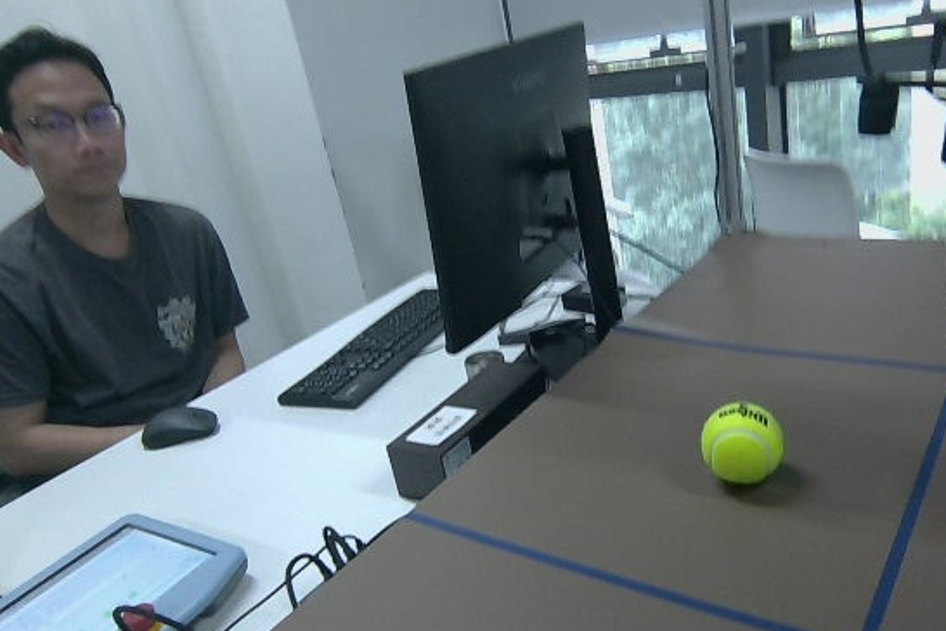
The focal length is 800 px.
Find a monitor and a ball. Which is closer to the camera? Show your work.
Monitor: pixel (510, 175), depth ≈ 102.3 cm
Ball: pixel (740, 434), depth ≈ 65.6 cm
Comparison: 65.6 < 102.3
Closer to the camera: ball
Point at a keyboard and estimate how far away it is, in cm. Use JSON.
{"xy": [390, 340], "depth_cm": 132.1}
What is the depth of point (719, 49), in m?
1.163
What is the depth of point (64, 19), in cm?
193.7
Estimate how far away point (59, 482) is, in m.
1.087
